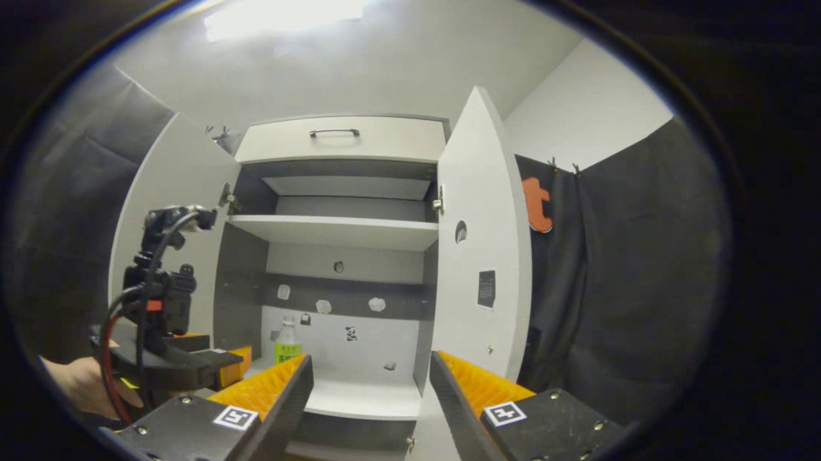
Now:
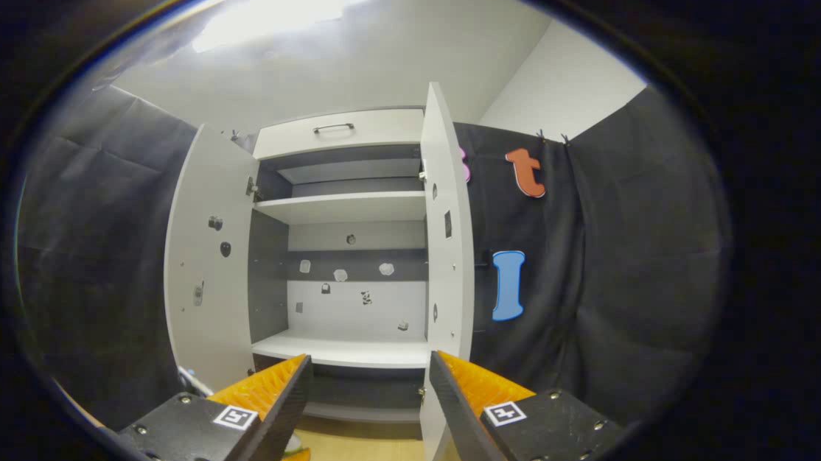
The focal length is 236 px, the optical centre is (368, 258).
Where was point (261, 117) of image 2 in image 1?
[252, 117]
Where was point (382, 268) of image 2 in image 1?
[372, 303]
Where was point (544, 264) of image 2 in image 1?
[544, 300]
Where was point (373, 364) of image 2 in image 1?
[356, 416]
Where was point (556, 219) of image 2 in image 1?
[560, 255]
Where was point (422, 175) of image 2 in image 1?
[434, 199]
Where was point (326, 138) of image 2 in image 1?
[324, 145]
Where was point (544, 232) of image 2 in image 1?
[546, 269]
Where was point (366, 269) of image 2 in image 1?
[353, 303]
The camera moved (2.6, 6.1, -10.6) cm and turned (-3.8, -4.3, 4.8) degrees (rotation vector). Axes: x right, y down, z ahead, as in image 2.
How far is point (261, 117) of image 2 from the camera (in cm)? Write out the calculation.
Same point in image 1: (252, 117)
Lens distortion: too large to triangulate
Depth ~ 180.0 cm
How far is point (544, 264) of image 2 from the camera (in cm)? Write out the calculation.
Same point in image 1: (544, 300)
Lens distortion: too large to triangulate
Depth ~ 80.7 cm
